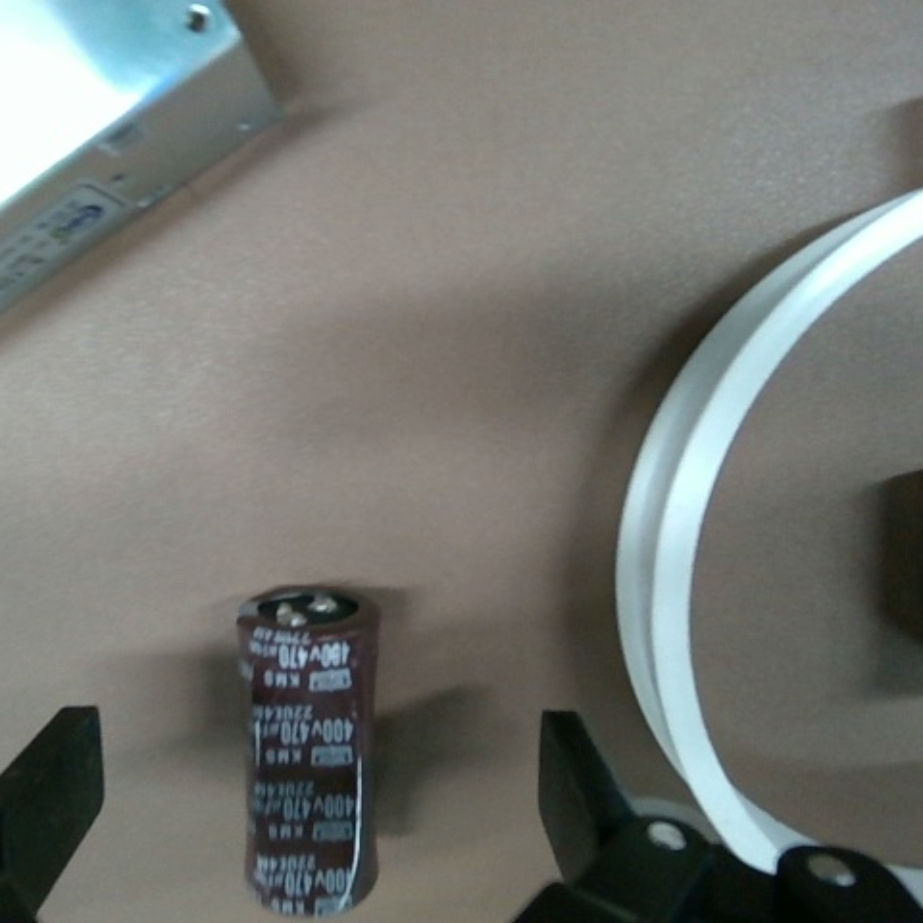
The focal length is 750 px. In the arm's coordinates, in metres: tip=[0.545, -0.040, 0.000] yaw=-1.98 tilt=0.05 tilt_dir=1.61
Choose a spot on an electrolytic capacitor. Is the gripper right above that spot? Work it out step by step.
Electrolytic capacitor: at (306, 750)
Where the gripper would land: (320, 751)
Gap right in the image ≈ -0.001 m
Gap up in the image ≈ 0.008 m
Image right, in the arm's axes = (cos(yaw), sin(yaw)) = (cos(-1.98), sin(-1.98)) = (-0.398, -0.917)
Image up, in the arm's axes = (-sin(yaw), cos(yaw)) = (0.917, -0.398)
Move = gap right × image right + gap up × image up = -0.001 × (-0.398, -0.917) + 0.008 × (0.917, -0.398) = (0.008, -0.002) m
Target = tip + move = (0.545, -0.040) + (0.008, -0.002) = (0.553, -0.042) m
Distance to move = √(0.008² + (-0.002)²) = 0.008 m
Lined up (within 0.02 m)? 0.008 < 0.02, so yes
